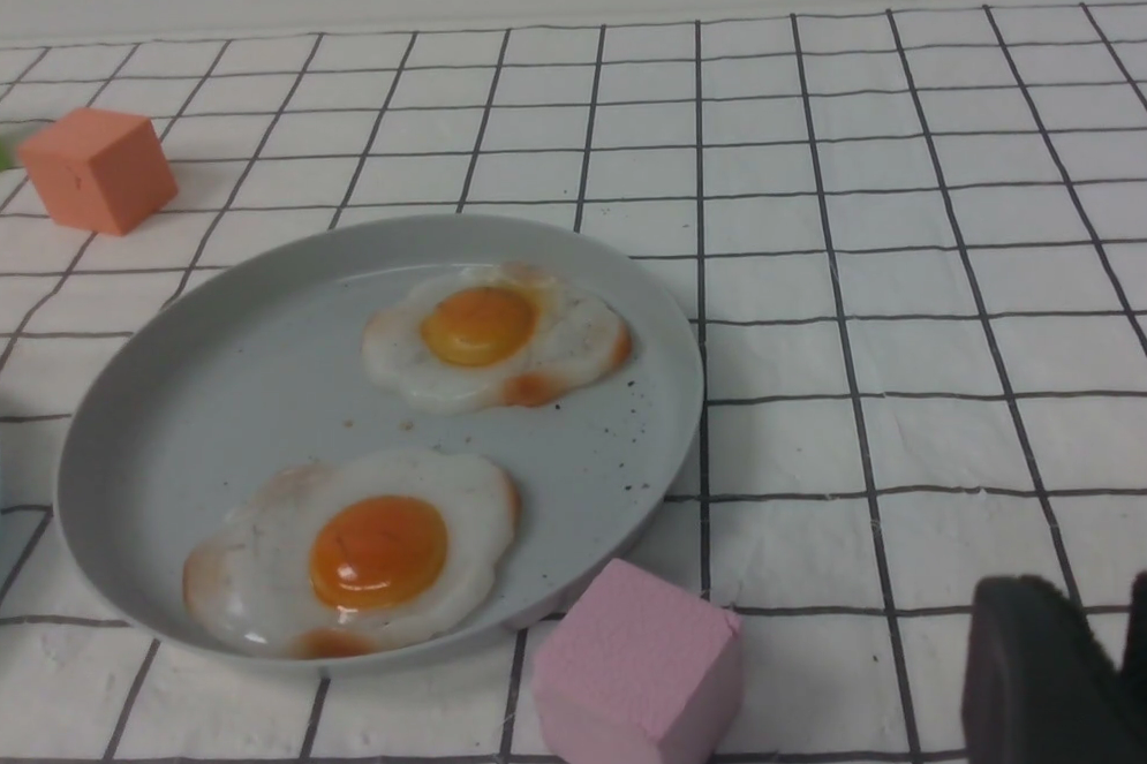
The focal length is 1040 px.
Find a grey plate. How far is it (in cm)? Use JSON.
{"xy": [220, 372], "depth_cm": 35.0}
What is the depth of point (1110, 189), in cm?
40.2
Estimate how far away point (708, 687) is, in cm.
22.1
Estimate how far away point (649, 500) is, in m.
0.282
